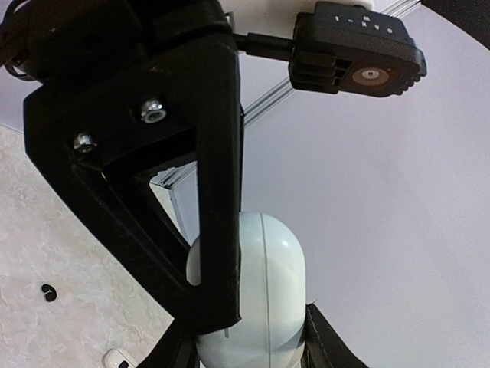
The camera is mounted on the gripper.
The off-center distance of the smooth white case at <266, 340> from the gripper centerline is 0.005 metres to the right.
